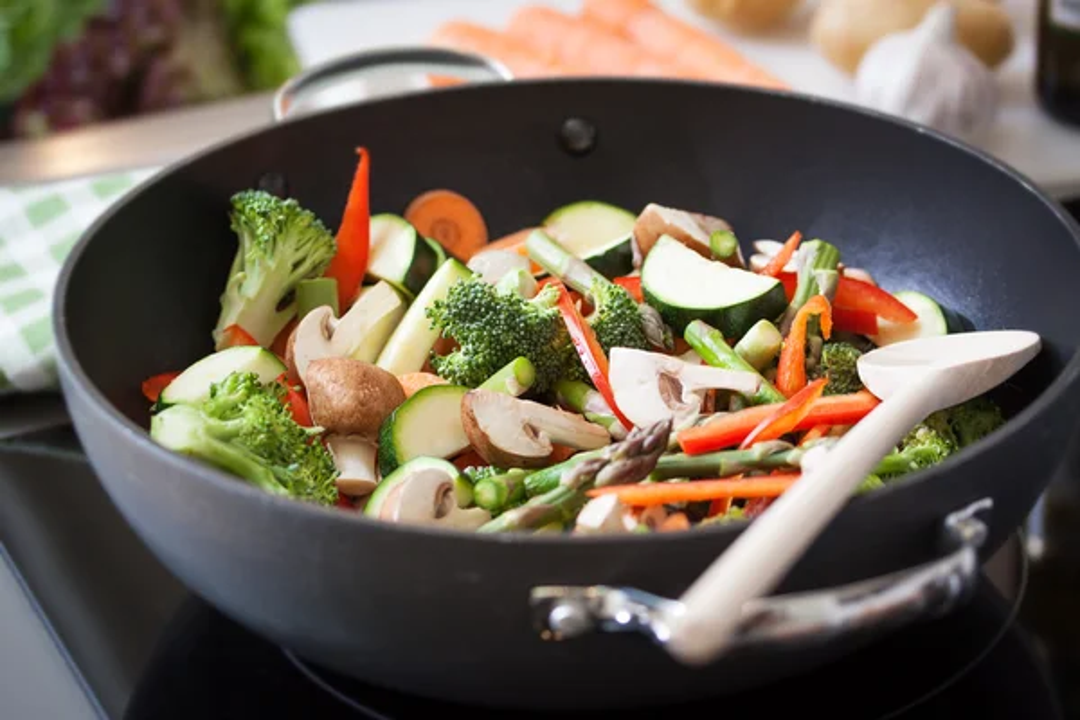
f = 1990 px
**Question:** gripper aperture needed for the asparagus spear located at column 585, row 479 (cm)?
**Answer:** 1.0 centimeters.

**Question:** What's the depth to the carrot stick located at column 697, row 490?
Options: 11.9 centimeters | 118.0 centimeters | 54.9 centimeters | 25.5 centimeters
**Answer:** 54.9 centimeters

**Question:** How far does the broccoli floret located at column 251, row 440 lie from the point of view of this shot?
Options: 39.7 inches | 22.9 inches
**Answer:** 22.9 inches

